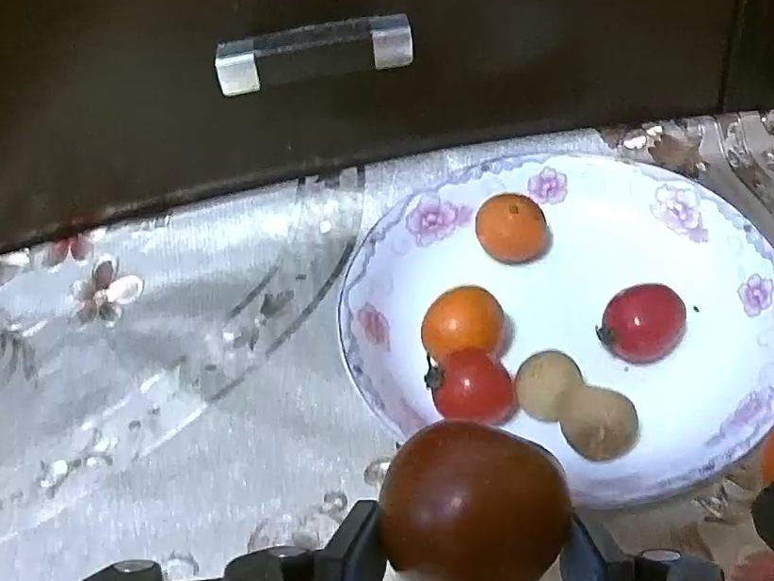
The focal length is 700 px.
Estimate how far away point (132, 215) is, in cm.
33.9
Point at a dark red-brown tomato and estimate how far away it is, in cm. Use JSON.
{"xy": [474, 513], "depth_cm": 12.5}
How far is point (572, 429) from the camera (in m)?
0.237
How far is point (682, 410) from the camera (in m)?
0.259
